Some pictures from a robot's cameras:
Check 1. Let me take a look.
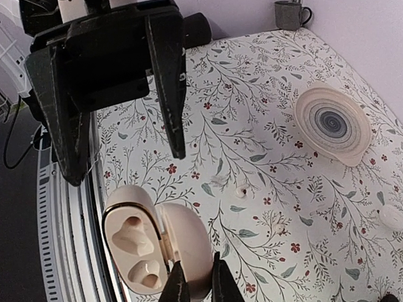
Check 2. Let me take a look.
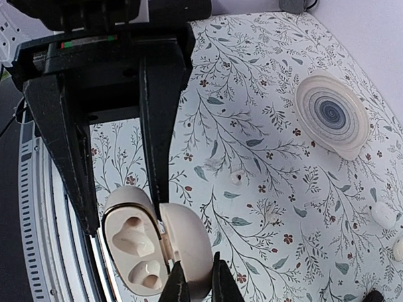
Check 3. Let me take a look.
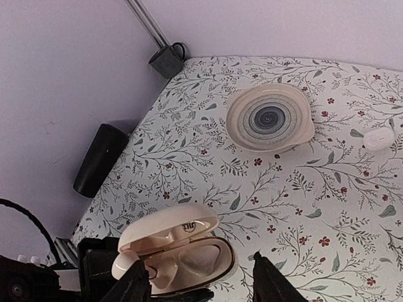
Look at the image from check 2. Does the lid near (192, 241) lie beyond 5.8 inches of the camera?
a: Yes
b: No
b
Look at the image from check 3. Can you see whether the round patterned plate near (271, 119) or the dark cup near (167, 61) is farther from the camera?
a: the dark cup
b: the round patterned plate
a
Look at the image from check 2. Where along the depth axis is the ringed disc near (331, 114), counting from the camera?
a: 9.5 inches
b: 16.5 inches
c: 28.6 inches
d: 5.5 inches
b
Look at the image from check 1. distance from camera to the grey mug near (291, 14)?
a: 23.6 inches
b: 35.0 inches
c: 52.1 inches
a
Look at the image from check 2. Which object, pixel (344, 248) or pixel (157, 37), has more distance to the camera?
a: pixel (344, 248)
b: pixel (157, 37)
a
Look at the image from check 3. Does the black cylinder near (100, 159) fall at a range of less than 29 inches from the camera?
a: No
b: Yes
b
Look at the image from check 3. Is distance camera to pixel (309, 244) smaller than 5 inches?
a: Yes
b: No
b
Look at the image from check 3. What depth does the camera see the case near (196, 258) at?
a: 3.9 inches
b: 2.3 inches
a
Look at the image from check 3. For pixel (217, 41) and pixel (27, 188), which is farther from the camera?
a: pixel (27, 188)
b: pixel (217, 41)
b
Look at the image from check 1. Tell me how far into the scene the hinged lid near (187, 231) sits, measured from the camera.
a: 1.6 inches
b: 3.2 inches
b
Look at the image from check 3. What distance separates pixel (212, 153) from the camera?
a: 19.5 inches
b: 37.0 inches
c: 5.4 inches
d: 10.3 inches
a
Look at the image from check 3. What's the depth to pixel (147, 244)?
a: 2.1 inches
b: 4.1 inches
b
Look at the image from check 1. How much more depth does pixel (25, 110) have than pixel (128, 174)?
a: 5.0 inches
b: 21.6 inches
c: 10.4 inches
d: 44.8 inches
a
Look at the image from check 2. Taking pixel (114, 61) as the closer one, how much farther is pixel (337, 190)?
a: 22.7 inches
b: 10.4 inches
b
